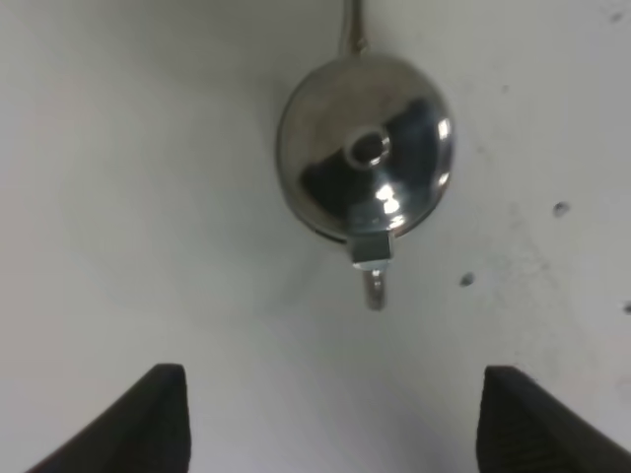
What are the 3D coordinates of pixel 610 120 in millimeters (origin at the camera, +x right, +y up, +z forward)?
(152, 58, 311)

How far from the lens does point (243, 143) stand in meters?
0.337

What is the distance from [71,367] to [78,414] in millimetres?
28

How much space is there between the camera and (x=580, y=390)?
31.6cm

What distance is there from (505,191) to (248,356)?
167 millimetres

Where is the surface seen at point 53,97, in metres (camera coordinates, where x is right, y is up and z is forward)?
(-0.151, 0.079, 0.350)

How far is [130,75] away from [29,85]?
0.202 feet

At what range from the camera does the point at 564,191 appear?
12.43 inches

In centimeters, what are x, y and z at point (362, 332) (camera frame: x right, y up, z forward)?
(2.7, -5.5, 33.1)

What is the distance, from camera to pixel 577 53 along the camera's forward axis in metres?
0.313

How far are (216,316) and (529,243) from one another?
0.579 ft

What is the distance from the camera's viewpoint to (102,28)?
0.346 metres

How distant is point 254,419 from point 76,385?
108 mm

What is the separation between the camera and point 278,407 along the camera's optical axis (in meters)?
0.336

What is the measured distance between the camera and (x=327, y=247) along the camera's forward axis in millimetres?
331

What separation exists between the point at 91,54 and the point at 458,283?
244 mm

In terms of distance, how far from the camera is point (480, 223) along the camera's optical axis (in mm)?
322

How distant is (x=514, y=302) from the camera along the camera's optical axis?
0.320 m
